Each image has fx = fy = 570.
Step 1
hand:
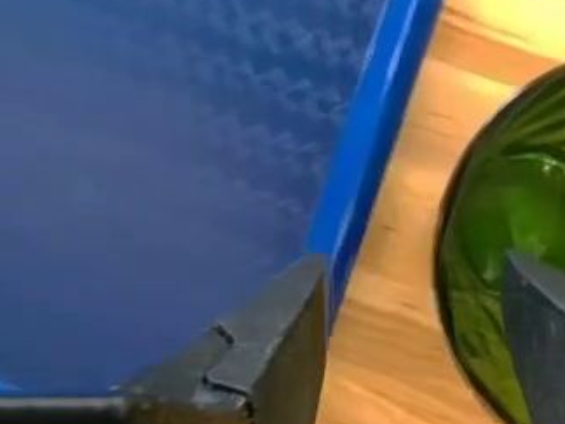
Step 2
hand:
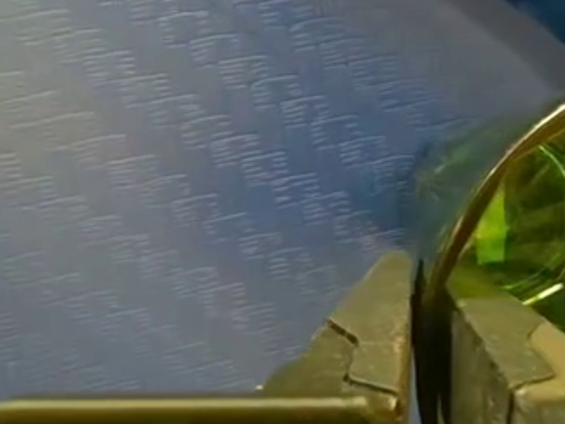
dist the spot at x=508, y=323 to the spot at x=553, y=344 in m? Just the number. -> 0.007
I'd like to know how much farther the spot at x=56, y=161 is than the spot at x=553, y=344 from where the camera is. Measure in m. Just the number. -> 0.129
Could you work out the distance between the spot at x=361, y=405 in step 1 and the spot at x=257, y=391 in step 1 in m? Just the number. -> 0.188
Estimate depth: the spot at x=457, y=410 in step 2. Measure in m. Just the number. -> 0.080
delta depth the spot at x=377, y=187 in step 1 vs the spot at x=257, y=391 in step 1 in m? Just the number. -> 0.147
